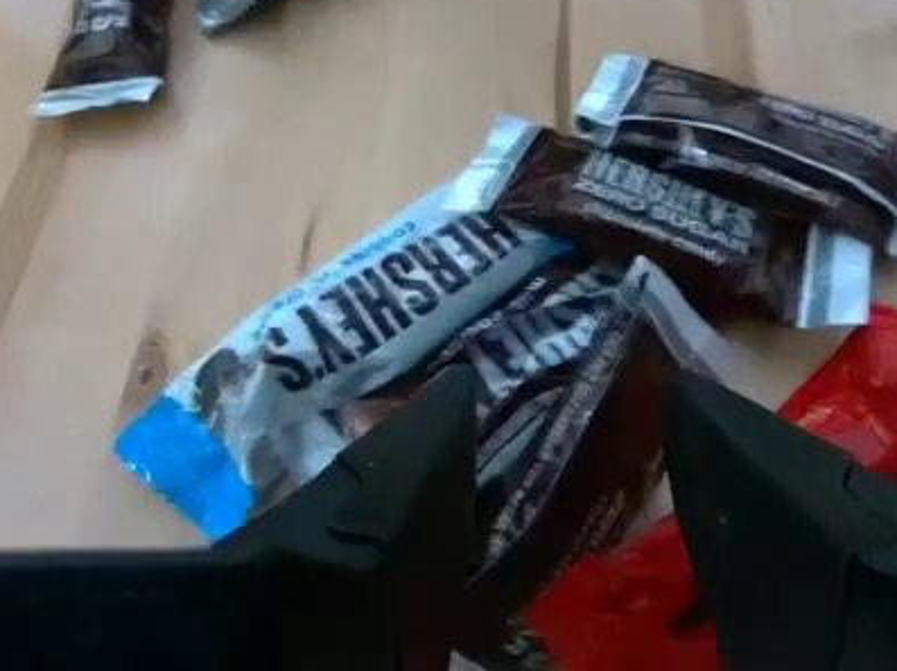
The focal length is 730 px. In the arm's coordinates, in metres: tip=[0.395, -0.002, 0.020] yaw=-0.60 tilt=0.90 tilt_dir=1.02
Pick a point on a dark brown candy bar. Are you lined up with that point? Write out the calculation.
Dark brown candy bar: at (787, 154)
Going straight down, the gripper lands at: (573, 419)
Gap right in the picture ≈ 0.046 m
Gap up in the picture ≈ 0.055 m
Picture right, in the arm's axes = (cos(yaw), sin(yaw)) = (cos(-0.60), sin(-0.60)) = (0.825, -0.565)
Picture up, in the arm's axes = (-sin(yaw), cos(yaw)) = (0.565, 0.825)
Move = gap right × picture right + gap up × picture up = 0.046 × (0.825, -0.565) + 0.055 × (0.565, 0.825) = (0.069, 0.019) m
Target = tip + move = (0.395, -0.002) + (0.069, 0.019) = (0.464, 0.017) m
Length of the move = √(0.069² + 0.019²) = 0.072 m
Lined up (within 0.02 m)? 0.072 ≥ 0.02, so no
